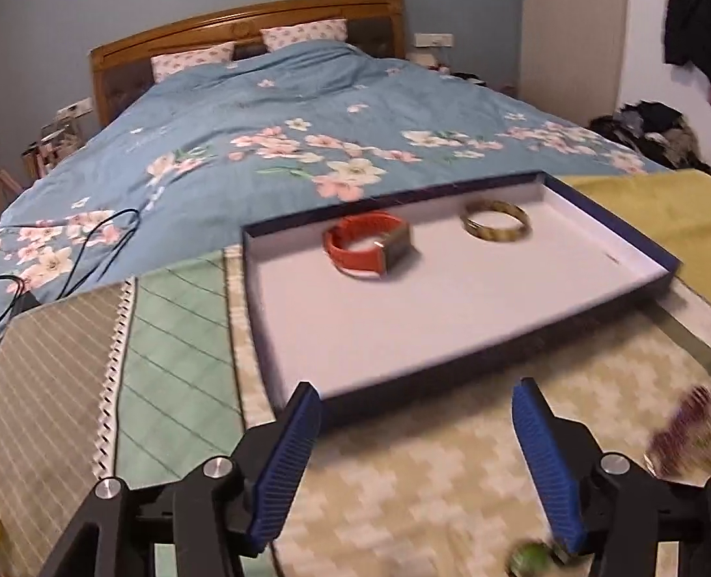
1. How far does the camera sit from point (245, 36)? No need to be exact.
181 cm.
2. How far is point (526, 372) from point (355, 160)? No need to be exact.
54 cm.
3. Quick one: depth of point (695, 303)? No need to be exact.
24 cm.
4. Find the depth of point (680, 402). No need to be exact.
17 cm.
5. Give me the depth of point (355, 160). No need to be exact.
67 cm.
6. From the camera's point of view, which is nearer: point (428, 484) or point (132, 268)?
Point (428, 484).
